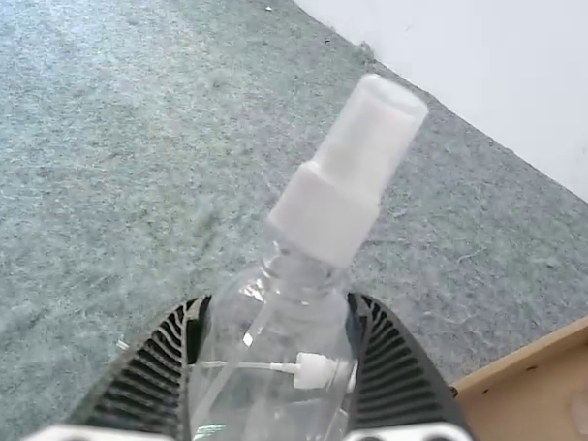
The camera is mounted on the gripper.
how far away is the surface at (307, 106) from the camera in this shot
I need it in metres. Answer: 0.398 m
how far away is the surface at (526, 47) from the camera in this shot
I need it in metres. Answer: 0.389 m
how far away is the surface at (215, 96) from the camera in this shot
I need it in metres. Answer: 0.384 m
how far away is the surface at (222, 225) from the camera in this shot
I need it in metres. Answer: 0.296 m
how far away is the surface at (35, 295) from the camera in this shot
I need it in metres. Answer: 0.248 m
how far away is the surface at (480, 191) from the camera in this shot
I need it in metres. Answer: 0.376 m
